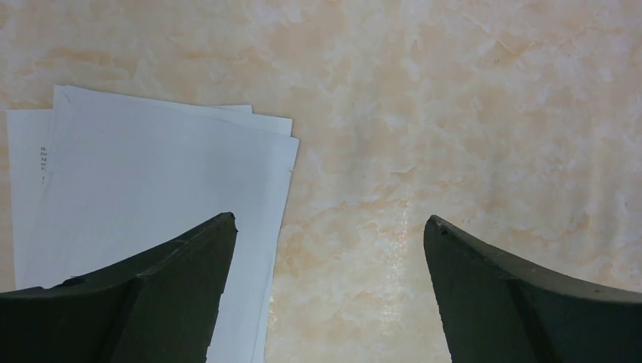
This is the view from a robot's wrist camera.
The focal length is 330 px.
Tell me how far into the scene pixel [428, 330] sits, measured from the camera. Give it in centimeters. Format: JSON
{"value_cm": 33.7}

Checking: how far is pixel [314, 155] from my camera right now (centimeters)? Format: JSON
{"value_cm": 32.0}

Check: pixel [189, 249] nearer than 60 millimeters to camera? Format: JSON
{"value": false}

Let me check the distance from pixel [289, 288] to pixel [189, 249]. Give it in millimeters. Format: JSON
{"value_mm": 230}

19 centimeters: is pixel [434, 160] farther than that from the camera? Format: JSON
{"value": true}

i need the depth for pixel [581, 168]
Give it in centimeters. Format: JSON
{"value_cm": 36.1}

